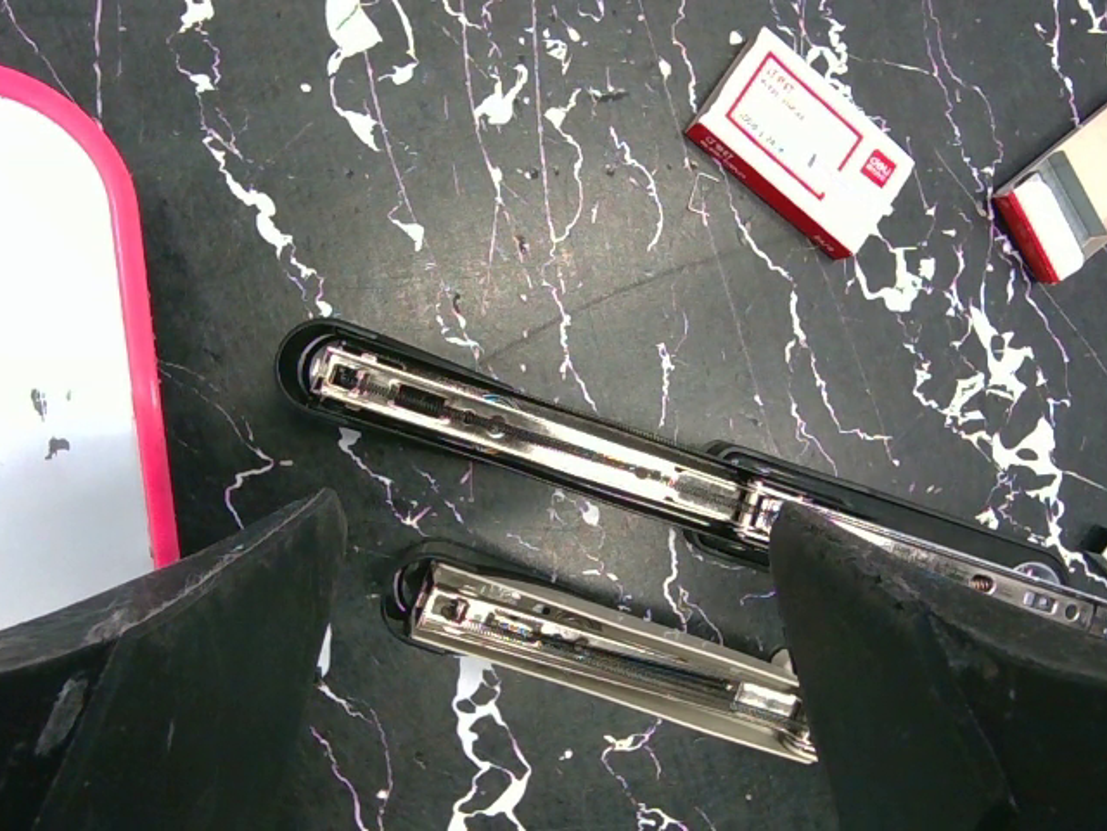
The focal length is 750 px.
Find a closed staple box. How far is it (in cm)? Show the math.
Location: (799, 139)
Endpoints: (723, 78), (885, 213)
Apparent size = √((885 - 723)² + (213 - 78)²) = 211 px
Actual size ≈ 7.0 cm
Depth = focal length · actual size / apparent size = 750 · 7.0 / 211 = 24.9 cm
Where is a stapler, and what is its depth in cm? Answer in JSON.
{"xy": [535, 433], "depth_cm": 21.3}
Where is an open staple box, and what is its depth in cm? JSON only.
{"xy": [1102, 170], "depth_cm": 26.6}
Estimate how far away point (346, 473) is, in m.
0.23
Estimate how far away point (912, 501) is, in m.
0.27
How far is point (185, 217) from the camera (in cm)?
21.3
